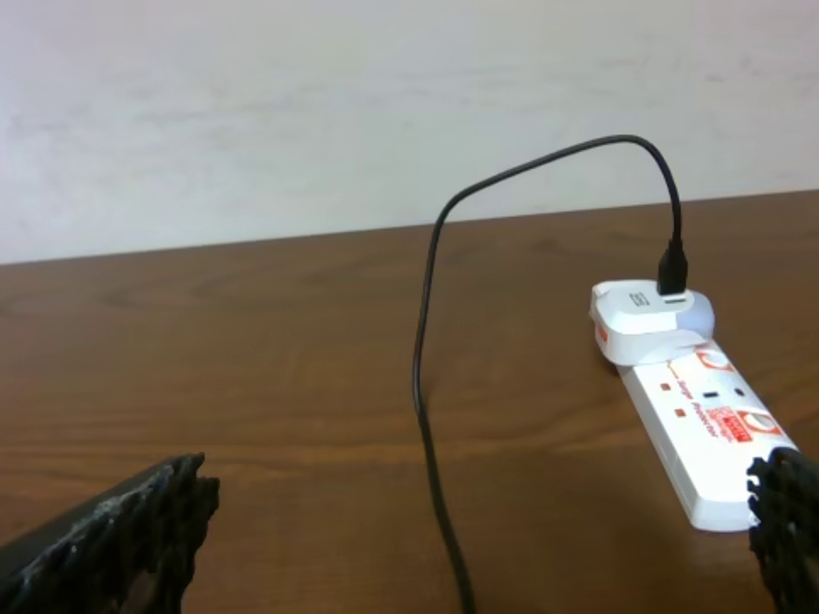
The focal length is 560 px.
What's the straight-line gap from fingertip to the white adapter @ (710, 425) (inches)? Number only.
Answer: 9
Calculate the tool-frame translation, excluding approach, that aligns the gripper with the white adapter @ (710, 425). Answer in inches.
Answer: right by 5; down by 4
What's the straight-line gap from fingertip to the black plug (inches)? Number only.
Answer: 11
